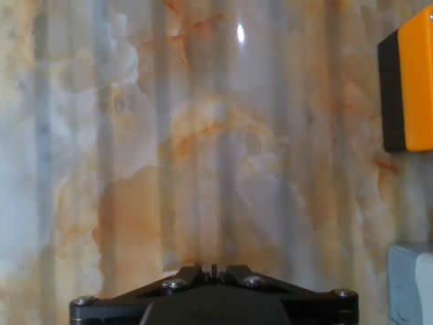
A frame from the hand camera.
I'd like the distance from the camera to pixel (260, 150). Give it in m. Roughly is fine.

0.28 m

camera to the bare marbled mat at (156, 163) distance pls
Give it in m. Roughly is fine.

0.28 m

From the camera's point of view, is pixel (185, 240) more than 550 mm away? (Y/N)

N

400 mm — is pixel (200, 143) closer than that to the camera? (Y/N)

Y

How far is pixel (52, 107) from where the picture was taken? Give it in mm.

275 mm

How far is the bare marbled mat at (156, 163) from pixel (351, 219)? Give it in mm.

138 mm

